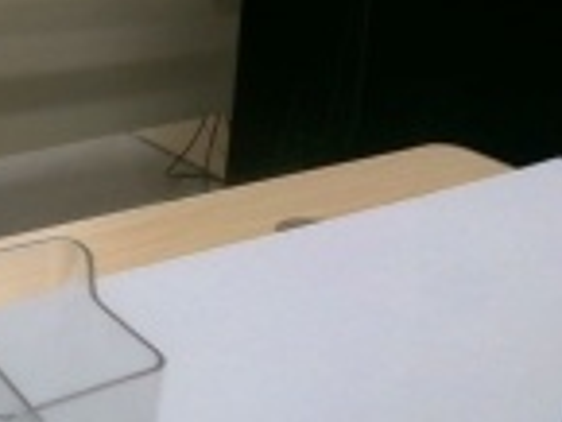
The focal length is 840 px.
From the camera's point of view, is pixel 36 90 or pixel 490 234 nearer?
pixel 490 234

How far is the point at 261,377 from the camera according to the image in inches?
15.51

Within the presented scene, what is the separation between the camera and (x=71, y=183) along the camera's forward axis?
2.105 m

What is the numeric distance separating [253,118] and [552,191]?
3.227ft

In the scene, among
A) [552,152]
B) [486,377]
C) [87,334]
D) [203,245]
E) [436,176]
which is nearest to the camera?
[87,334]

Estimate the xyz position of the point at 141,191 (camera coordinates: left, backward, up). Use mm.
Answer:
(361, -2165, 52)

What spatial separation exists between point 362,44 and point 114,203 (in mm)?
762

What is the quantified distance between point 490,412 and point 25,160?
1.904 m

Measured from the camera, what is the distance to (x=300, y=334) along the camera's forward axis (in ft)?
1.429

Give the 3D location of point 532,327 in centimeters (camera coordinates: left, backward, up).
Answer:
(-12.9, -48.2, -6.3)

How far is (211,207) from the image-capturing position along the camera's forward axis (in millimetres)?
610

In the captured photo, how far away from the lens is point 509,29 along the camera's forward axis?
1377 mm

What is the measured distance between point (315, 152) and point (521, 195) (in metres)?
1.064

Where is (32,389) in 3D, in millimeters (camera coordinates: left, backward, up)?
(82, -269, -59)

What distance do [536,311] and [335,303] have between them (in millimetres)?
113

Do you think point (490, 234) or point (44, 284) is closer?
point (44, 284)

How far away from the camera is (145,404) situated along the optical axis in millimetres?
242

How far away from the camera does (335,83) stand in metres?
1.651

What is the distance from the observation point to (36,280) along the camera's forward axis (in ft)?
0.871

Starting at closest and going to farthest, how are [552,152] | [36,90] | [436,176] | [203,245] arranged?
1. [203,245]
2. [436,176]
3. [552,152]
4. [36,90]

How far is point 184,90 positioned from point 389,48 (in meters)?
0.584

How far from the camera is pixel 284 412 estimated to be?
37.3 centimetres
